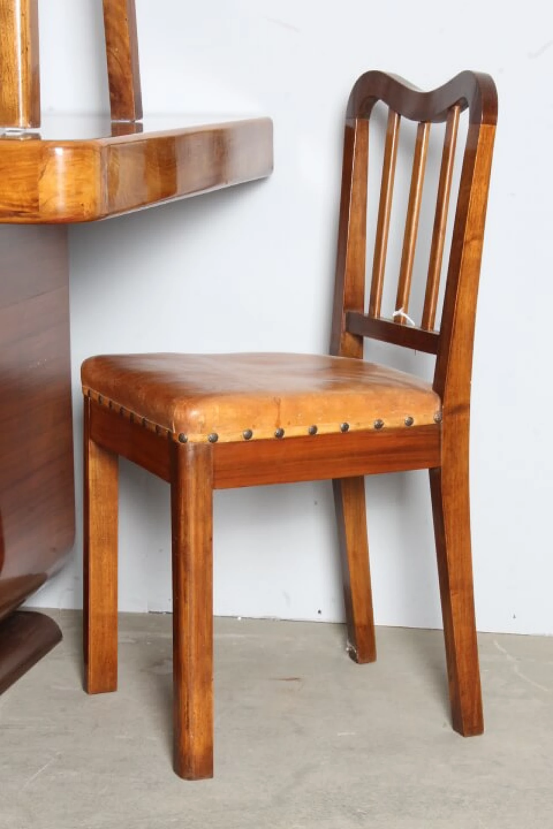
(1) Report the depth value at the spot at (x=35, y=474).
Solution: It's about 259.7cm away.
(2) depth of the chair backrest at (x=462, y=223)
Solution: About 225.4cm from the camera.
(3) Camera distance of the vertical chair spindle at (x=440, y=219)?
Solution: Estimated at 235.9cm.
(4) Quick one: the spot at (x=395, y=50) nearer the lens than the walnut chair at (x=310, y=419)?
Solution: No.
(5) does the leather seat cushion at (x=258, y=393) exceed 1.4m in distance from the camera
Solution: Yes.
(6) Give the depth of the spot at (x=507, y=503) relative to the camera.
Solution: Close to 273.6cm.
